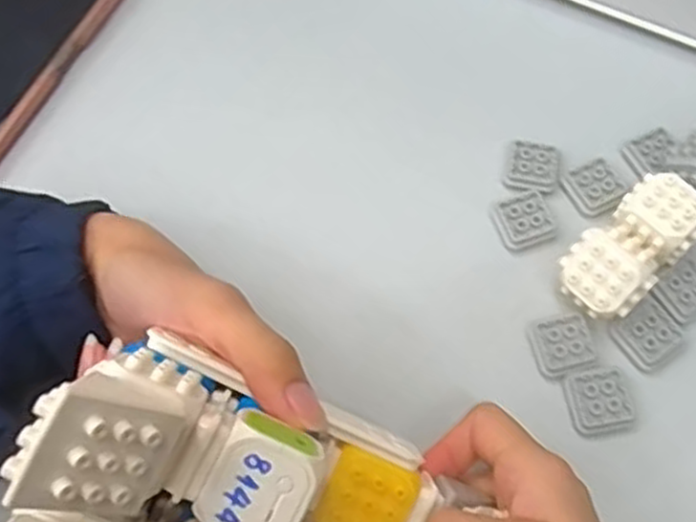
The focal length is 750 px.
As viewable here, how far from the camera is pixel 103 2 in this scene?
1.401 ft

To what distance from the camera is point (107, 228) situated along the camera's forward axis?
0.30 meters

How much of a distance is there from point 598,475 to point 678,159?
152mm

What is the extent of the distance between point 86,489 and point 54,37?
30.0cm

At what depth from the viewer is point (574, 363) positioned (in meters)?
0.33

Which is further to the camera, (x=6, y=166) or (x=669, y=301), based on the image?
(x=6, y=166)

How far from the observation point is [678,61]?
42.8 cm

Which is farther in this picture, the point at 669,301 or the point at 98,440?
the point at 669,301

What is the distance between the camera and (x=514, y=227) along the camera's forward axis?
360 millimetres

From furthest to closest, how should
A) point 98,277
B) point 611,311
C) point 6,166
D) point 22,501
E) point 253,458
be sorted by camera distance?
point 6,166 > point 611,311 > point 98,277 > point 253,458 > point 22,501

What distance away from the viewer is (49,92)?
0.41 meters

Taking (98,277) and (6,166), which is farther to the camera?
(6,166)

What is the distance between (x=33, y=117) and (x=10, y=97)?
0.045 ft

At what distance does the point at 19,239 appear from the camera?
30.2 cm

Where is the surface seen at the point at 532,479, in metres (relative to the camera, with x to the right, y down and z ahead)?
(0.063, 0.075, 0.253)

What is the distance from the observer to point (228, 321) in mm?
264

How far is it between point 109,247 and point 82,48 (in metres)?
0.18

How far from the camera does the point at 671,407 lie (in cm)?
33.2

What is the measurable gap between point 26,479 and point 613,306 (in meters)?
0.24

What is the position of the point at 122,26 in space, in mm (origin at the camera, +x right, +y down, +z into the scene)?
(-125, -131, 430)

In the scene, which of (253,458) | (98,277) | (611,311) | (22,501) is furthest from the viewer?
(611,311)

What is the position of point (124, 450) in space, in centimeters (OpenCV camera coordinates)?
(-5.4, 4.6, 18.8)

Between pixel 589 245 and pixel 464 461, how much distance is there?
0.11 metres
